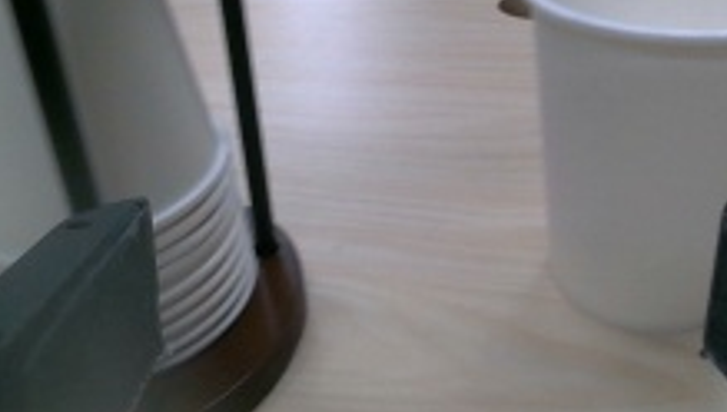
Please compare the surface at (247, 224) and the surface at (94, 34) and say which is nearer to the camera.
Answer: The surface at (94, 34).
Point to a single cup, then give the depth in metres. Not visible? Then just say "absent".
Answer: (685, 127), 0.15 m
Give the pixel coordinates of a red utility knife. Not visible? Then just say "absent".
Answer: absent
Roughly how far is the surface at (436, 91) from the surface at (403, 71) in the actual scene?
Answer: 0.03 m.
